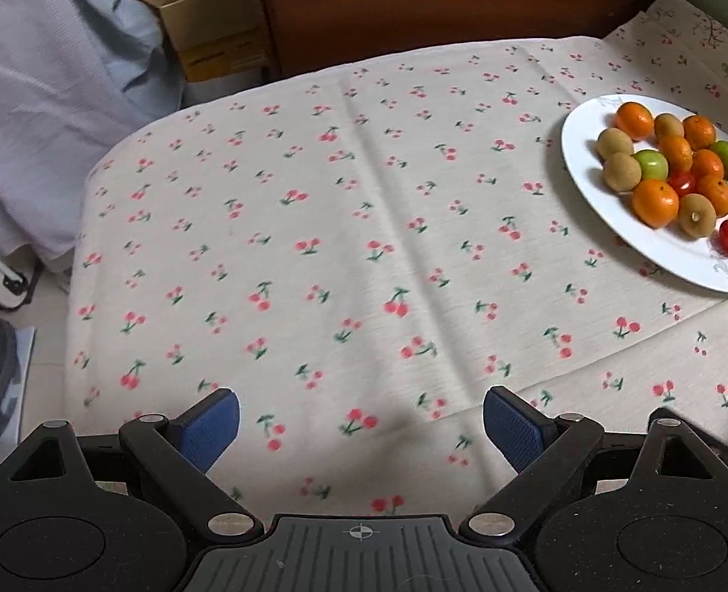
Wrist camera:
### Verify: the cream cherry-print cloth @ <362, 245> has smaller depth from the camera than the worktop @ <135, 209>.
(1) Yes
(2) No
1

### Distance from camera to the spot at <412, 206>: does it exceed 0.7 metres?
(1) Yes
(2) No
2

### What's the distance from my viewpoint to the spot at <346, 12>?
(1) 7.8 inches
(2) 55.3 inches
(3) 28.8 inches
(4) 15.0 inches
4

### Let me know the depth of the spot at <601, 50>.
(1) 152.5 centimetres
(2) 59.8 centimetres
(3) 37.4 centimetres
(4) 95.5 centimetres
3

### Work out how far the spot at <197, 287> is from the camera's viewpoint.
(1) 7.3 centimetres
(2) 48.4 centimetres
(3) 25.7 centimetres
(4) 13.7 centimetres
3

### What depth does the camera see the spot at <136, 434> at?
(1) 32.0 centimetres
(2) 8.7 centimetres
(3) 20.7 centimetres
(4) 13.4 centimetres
2

